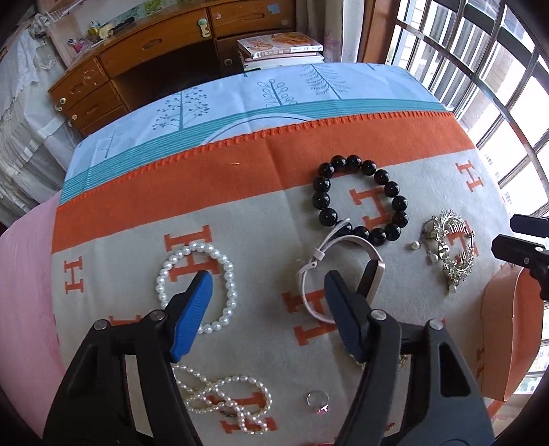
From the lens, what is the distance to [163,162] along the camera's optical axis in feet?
0.685

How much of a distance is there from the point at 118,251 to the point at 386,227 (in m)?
0.253

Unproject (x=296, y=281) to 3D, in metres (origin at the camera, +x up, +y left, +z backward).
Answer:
(-0.050, -0.021, -0.154)

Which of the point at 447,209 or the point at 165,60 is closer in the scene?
the point at 447,209

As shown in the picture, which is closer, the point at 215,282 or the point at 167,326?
the point at 167,326

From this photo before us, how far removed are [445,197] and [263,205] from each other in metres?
0.201

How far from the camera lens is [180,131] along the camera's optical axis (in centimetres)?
22.9

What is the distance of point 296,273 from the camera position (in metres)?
0.157

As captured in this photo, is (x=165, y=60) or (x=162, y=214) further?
(x=165, y=60)

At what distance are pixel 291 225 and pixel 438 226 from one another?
149 millimetres

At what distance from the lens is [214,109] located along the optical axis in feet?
0.784

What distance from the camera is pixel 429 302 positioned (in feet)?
0.443

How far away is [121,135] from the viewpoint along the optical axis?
0.797 ft

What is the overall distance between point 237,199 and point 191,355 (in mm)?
141

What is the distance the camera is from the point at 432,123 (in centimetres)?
21.6

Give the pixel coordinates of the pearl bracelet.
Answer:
[230, 285]

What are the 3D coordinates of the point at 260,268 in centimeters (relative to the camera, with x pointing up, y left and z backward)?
(-4.1, 0.7, -16.0)

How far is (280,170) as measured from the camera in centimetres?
19.4
